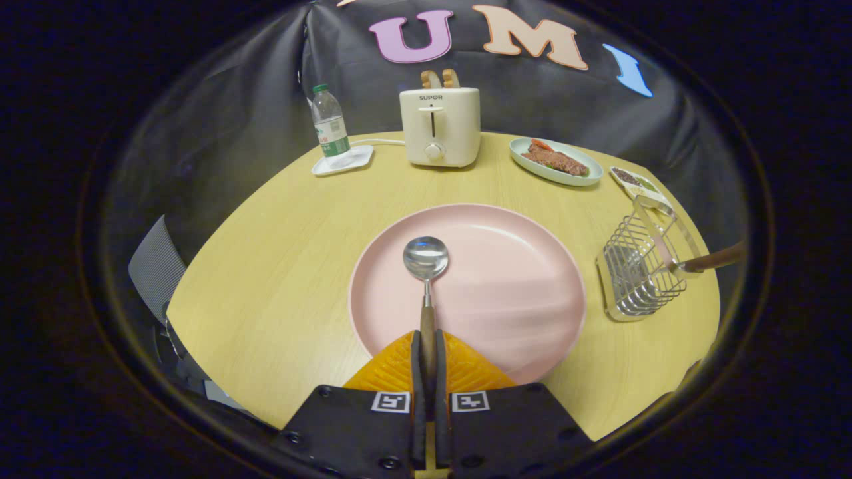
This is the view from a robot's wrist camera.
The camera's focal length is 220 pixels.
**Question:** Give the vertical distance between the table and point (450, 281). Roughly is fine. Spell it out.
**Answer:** zero centimetres

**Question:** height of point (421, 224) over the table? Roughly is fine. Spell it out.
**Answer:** two centimetres

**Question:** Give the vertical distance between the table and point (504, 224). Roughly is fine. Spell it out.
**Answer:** two centimetres

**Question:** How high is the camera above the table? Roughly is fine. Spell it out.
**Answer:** eighteen centimetres

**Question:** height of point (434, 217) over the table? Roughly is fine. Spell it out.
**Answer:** two centimetres

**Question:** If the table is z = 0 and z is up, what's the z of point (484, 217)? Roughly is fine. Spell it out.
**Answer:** two centimetres

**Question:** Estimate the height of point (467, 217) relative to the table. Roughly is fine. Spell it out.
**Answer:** two centimetres

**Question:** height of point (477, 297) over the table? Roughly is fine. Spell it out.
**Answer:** zero centimetres

